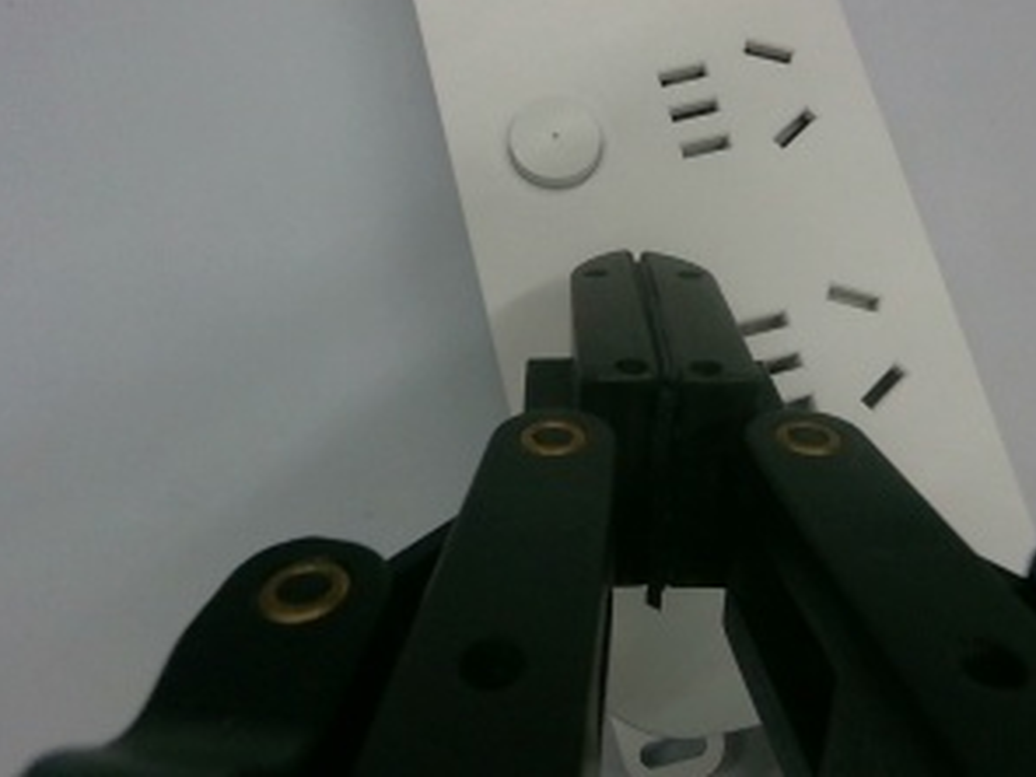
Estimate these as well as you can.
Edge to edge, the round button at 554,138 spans 1.5 centimetres.
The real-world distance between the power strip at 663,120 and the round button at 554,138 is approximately 1.8 centimetres.
